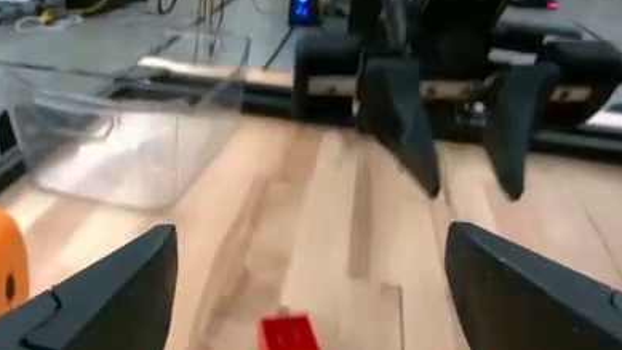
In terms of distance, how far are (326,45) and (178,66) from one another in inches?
17.68

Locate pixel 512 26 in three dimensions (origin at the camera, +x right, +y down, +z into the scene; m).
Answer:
(0.371, -0.277, 0.979)

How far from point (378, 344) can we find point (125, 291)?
298mm

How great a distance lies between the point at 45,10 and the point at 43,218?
392.7cm

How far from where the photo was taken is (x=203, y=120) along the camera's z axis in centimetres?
48.9

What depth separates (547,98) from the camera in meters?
0.30

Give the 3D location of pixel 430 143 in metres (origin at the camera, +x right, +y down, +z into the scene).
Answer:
(0.062, -0.017, 0.275)

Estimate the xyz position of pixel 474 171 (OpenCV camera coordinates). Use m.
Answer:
(0.174, -0.004, 0.575)

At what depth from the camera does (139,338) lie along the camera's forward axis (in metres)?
0.08

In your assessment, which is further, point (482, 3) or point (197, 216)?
point (197, 216)

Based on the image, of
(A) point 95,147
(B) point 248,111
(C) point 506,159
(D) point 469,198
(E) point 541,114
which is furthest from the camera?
(B) point 248,111

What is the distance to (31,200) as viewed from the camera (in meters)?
0.44

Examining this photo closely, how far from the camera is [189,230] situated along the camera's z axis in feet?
1.42

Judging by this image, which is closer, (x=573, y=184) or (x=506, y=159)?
(x=506, y=159)

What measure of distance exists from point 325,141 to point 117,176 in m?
0.25

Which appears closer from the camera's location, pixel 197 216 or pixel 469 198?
pixel 197 216

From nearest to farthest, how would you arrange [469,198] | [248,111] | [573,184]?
1. [469,198]
2. [573,184]
3. [248,111]

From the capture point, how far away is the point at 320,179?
527 mm

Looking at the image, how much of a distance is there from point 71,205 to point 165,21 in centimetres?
379.4

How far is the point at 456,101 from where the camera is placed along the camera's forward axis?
1.061 ft

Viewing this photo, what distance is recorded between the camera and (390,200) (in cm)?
50.6

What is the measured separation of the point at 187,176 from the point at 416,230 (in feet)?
0.70

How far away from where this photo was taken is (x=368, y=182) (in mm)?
533
